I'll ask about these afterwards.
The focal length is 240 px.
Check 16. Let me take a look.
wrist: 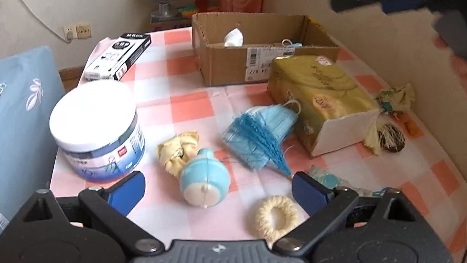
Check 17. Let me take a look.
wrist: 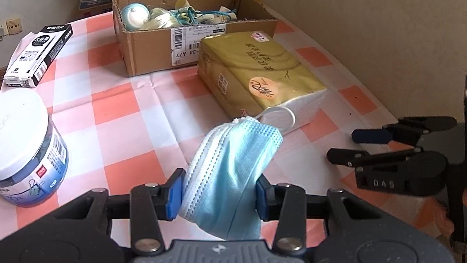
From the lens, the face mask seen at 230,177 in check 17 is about 12.9 cm away.
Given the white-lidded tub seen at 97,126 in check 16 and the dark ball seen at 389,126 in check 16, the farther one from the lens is the dark ball.
